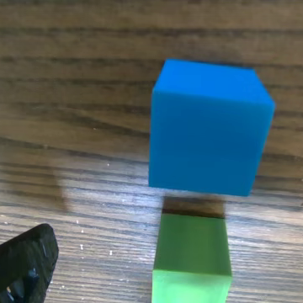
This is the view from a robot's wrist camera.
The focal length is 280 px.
The Euclidean distance from the gripper fingertips to the green cube @ (192, 257) is 0.8 cm.
Right now, the blue cube @ (208, 126) is 5.2 cm from the gripper tips.
